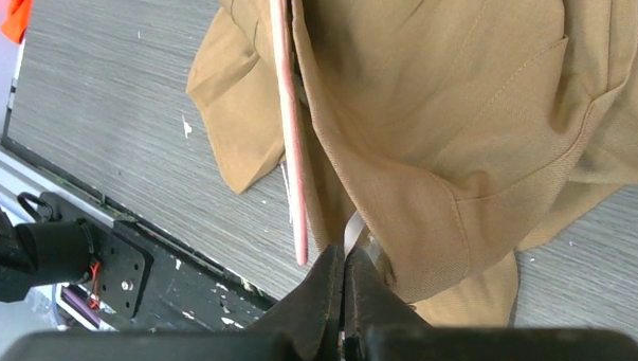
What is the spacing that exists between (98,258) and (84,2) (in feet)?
0.93

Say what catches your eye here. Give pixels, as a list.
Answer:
- hanger (288,102)

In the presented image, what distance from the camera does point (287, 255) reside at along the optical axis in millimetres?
359

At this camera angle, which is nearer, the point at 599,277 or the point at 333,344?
the point at 333,344

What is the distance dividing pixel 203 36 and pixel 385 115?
0.23m

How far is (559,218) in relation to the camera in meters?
0.25

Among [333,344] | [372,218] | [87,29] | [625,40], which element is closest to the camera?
[333,344]

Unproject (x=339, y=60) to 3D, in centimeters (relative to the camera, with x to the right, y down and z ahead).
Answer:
(1.3, -7.3, 28.4)

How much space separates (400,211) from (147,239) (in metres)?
0.34

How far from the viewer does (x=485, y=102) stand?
0.730ft

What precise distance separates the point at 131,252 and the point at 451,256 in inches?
14.33

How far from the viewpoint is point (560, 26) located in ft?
0.68

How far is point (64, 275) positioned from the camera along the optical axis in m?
0.46

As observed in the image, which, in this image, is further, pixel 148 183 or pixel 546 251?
pixel 148 183

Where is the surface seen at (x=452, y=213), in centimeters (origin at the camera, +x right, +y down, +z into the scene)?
(5.3, 1.3, 17.8)

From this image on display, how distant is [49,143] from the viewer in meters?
0.56

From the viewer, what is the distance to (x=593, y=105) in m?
0.20

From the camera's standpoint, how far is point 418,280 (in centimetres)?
16.2
